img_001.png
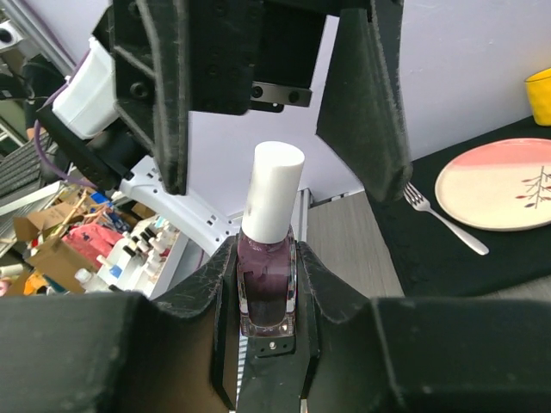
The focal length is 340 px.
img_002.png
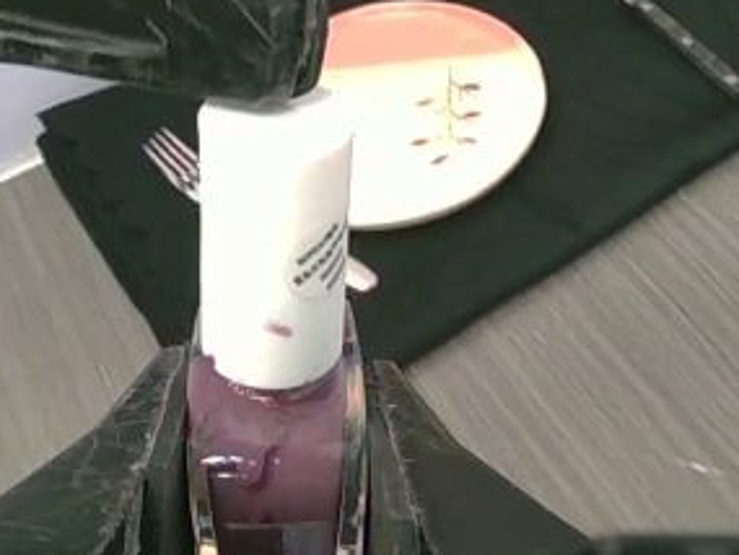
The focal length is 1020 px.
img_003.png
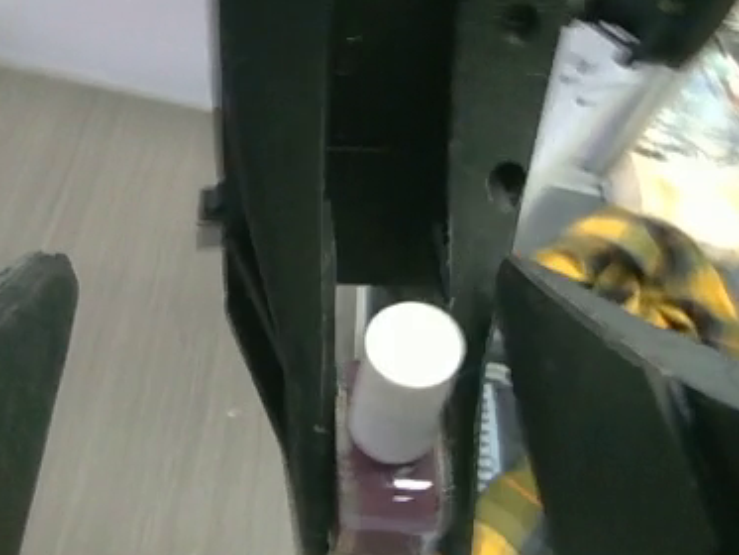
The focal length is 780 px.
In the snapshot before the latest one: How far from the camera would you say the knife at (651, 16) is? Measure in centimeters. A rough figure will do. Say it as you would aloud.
Sixty-eight centimetres
